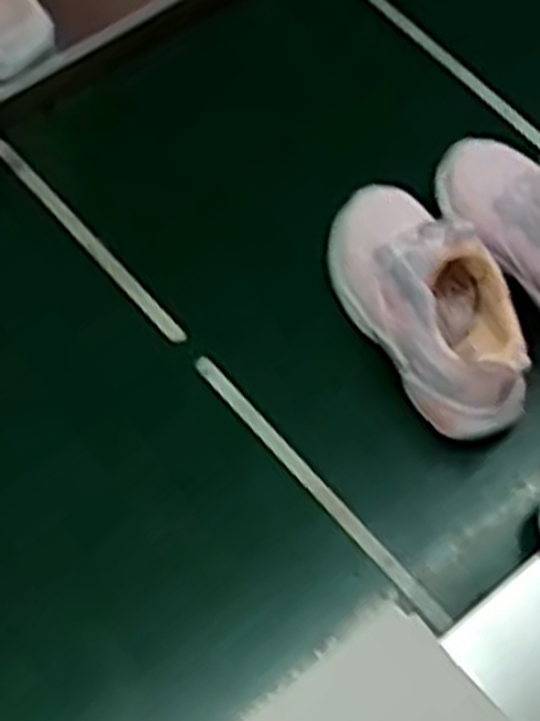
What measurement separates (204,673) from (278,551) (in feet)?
0.284

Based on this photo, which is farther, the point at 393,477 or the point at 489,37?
the point at 489,37

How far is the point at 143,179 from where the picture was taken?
0.863 metres

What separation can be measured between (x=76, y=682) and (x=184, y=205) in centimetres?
39.5

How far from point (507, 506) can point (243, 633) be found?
0.602ft

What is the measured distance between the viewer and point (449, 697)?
564 mm

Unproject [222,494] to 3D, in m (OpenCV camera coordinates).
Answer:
(-0.030, 0.084, 0.672)

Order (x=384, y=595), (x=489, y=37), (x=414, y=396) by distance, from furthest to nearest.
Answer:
(x=489, y=37) > (x=414, y=396) > (x=384, y=595)

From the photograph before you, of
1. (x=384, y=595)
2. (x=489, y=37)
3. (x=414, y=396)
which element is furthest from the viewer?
(x=489, y=37)

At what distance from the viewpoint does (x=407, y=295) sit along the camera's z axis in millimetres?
679

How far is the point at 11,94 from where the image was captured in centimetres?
82.2

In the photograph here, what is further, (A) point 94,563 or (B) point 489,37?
(B) point 489,37

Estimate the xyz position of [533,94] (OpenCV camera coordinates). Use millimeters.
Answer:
(201, -200, 845)

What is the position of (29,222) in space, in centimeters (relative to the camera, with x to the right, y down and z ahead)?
(-16.7, -9.4, 78.3)

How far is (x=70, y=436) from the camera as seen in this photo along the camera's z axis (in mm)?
676

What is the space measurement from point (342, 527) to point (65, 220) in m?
0.301

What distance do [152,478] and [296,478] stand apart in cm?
9.1

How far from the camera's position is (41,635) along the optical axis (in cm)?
63.1

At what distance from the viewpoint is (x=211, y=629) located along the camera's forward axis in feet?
2.085

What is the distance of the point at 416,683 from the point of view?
56.6 centimetres

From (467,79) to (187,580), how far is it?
1.495 feet

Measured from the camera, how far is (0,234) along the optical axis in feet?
2.536
